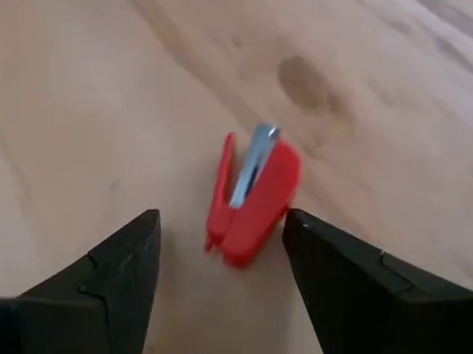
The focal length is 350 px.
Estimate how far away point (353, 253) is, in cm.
7.5
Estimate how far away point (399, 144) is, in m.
0.12
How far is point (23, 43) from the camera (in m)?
0.16
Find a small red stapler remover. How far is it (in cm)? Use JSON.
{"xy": [247, 211], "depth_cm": 10.4}
